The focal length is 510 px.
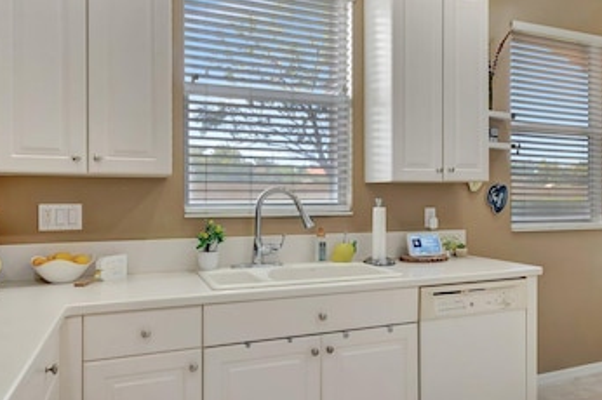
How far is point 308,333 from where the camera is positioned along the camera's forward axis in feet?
6.84

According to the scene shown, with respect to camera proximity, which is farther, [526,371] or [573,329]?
[573,329]

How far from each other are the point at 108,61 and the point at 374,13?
55.0 inches

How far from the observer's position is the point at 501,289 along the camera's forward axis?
2.43m

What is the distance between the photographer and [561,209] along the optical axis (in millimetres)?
3399

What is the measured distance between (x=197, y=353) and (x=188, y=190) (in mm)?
896

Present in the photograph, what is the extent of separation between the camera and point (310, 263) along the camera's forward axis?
268cm

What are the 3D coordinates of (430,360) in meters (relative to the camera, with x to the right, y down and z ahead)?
(0.60, 0.74, 2.29)

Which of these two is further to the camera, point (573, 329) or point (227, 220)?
point (573, 329)

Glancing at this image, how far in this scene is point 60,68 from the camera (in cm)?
209

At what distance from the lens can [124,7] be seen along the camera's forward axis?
2.17 m

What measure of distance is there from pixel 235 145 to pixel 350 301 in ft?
3.39

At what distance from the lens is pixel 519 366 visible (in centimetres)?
248

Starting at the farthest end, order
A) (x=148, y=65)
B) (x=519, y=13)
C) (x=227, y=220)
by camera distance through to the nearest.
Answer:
(x=519, y=13)
(x=227, y=220)
(x=148, y=65)

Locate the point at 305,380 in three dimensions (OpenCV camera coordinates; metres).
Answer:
(0.03, 0.73, 2.08)

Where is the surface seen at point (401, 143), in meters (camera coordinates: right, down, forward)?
(0.53, -0.30, 2.61)

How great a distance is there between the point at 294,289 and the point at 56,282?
3.24 feet

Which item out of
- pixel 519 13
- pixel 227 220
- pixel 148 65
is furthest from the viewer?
pixel 519 13

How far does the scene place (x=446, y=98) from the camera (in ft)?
8.81

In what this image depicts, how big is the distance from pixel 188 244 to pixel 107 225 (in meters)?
0.37

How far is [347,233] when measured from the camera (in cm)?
282

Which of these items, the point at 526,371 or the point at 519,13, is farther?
the point at 519,13

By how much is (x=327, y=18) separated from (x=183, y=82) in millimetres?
886
